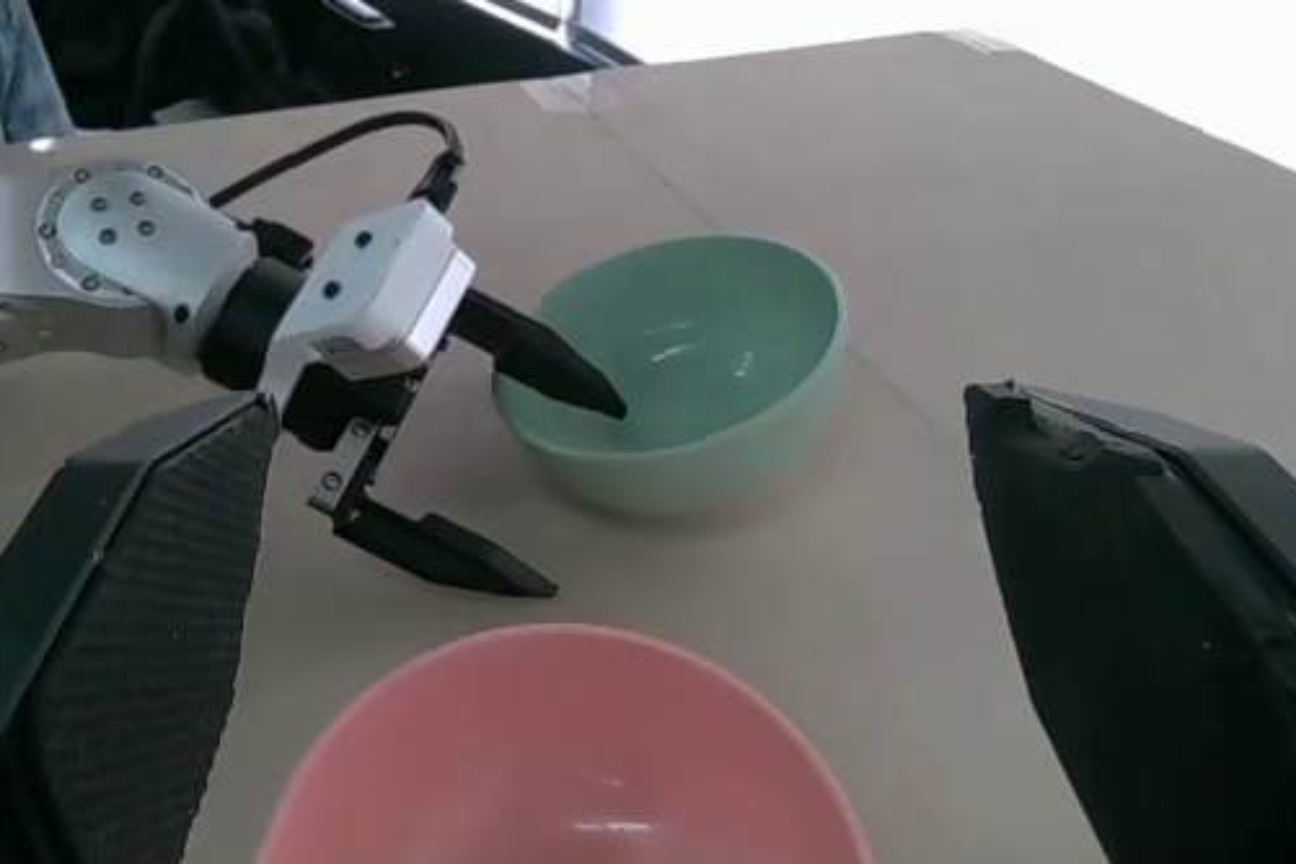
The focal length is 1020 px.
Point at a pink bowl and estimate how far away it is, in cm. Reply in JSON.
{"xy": [544, 777], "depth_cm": 27.1}
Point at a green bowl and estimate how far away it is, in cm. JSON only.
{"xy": [715, 334], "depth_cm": 41.7}
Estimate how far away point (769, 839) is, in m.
0.24
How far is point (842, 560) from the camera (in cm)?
34.7
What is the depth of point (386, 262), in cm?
29.5
